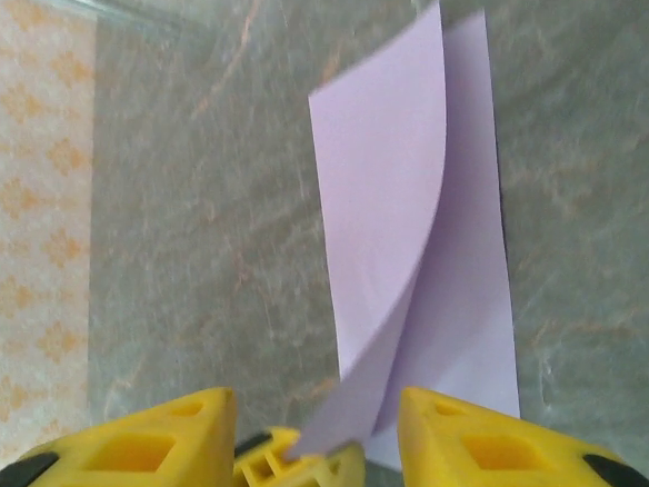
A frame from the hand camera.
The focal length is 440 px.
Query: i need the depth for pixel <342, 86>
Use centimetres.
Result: The camera sees pixel <342, 86> at a depth of 24.1 centimetres.
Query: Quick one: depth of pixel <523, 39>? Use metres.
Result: In this image, the depth of pixel <523, 39> is roughly 0.166 metres.
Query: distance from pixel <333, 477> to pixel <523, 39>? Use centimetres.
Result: The distance separating pixel <333, 477> and pixel <523, 39> is roughly 18.7 centimetres.
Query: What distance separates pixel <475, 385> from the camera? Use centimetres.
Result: The camera is separated from pixel <475, 385> by 17.5 centimetres.
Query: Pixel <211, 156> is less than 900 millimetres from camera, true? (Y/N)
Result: Y
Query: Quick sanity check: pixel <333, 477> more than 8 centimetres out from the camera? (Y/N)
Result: Y
